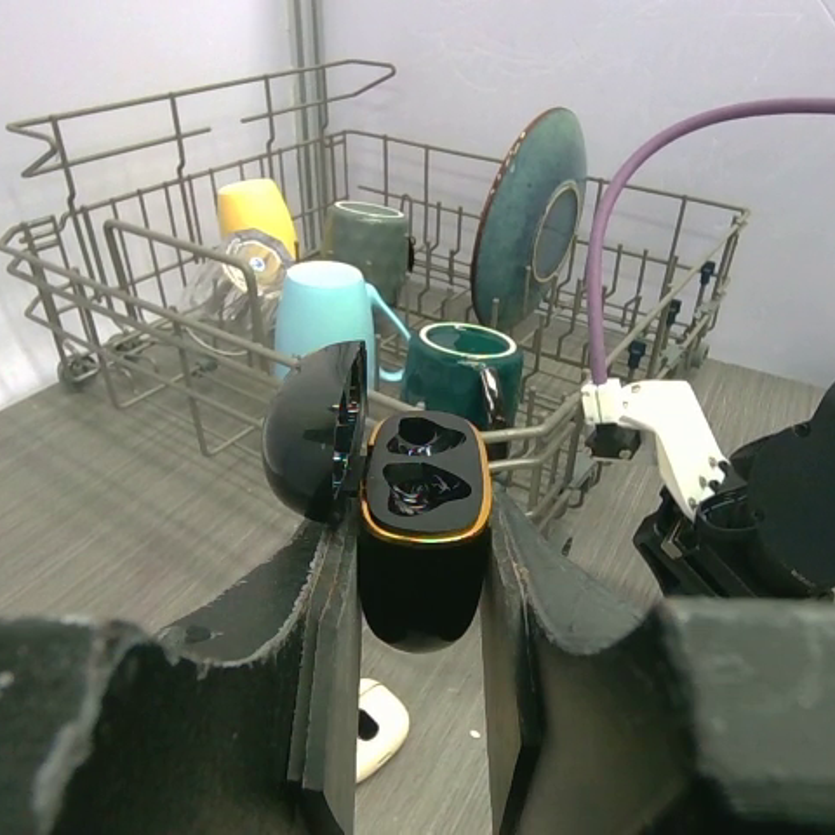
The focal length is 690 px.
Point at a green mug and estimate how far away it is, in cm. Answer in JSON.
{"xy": [461, 373], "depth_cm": 44.8}
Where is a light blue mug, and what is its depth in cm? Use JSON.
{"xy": [326, 308], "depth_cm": 50.3}
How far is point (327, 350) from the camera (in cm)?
12.3
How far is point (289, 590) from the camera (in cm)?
8.9
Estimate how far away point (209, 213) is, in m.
0.724
